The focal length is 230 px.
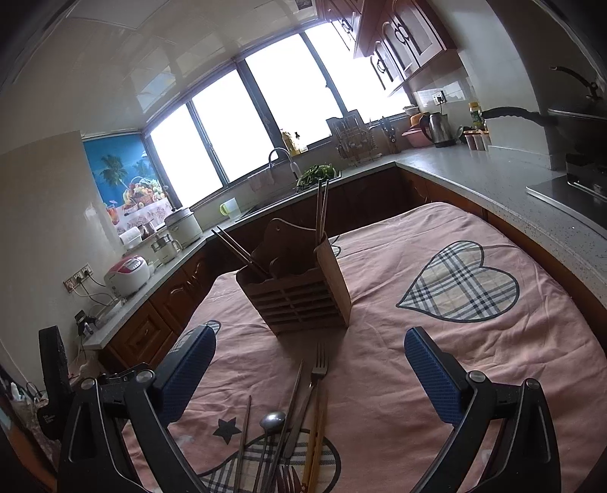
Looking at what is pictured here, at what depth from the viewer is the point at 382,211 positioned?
53.92 inches

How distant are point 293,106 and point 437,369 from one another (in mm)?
2234

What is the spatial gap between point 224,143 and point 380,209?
5.421ft

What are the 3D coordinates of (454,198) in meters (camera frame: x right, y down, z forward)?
(0.448, -0.189, 0.599)

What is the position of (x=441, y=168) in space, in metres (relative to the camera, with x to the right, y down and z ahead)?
(0.498, -0.344, 0.724)

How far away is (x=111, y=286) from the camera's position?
1.07 metres

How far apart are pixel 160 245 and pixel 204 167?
3.518 feet

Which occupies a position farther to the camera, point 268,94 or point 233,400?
point 268,94

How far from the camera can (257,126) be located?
74.64 inches

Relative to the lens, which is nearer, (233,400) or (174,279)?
(233,400)

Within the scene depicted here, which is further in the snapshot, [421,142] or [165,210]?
[165,210]

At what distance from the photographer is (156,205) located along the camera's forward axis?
2009mm

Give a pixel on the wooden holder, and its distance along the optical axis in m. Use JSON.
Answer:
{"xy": [300, 292], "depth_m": 0.340}

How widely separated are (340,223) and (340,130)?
0.72 m

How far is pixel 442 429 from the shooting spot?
151 millimetres

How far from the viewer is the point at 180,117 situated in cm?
186.1

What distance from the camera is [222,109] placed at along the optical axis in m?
1.83

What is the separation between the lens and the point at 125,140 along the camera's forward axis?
5.339 ft
